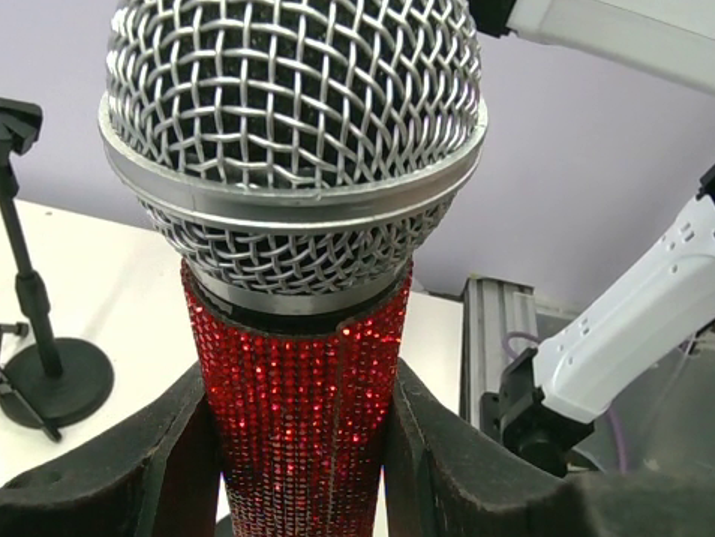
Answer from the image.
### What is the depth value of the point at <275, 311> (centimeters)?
~8.5 cm

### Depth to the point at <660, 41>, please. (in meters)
~0.308 m

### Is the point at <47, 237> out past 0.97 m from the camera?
No

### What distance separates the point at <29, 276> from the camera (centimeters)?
~49.2 cm

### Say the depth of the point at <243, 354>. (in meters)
~0.090 m

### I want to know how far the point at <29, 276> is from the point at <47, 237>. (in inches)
~11.5 in

